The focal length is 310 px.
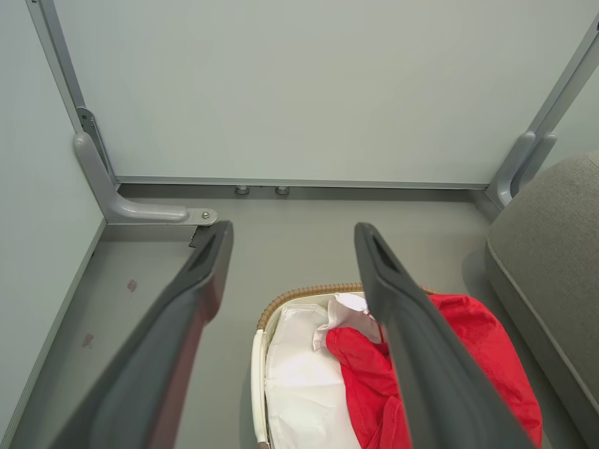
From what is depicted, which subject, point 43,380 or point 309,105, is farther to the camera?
point 309,105

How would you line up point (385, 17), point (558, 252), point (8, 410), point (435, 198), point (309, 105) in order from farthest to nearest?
point (435, 198) > point (309, 105) > point (385, 17) > point (558, 252) > point (8, 410)

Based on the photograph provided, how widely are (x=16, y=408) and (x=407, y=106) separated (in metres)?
0.777

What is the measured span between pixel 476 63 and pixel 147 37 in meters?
0.596

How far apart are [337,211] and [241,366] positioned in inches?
17.04

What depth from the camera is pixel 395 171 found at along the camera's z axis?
0.739 m

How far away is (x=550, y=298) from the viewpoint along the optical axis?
466mm

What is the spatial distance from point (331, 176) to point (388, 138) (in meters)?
0.151

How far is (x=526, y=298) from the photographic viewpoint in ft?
1.662

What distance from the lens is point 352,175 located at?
0.731 metres

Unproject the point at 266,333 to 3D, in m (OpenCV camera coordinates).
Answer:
(-0.041, 0.137, 0.388)

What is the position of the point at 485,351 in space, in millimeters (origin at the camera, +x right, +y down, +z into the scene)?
(217, 148, 364)

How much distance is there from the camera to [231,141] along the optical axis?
0.621 meters

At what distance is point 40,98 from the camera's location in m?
0.360

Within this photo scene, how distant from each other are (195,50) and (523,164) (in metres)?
0.802

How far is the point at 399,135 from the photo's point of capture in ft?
2.193

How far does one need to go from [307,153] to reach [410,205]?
13.16 inches

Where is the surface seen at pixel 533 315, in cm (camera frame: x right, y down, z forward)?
(37.3, 14.4, 49.4)

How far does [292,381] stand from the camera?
1.390 ft

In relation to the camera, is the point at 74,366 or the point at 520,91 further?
the point at 520,91

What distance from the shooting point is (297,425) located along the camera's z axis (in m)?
0.382

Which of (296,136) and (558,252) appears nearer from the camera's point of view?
(558,252)

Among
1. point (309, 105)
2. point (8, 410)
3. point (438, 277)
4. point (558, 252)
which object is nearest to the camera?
point (8, 410)
